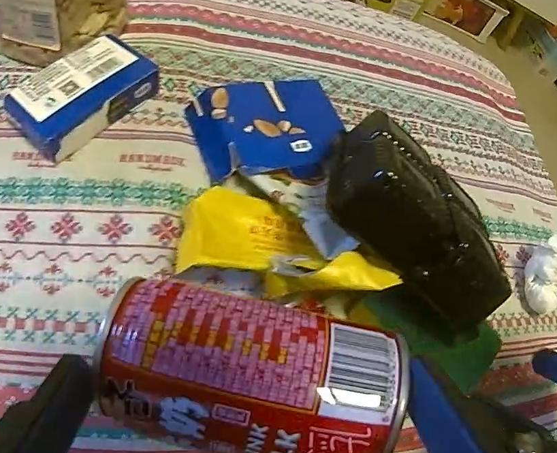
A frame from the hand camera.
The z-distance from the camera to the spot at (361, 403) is 100mm.
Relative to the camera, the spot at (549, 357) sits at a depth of 219mm.
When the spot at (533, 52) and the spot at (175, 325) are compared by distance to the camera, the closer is the spot at (175, 325).
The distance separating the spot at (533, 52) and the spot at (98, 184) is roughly 1573mm.
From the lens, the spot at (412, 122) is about 338mm away.
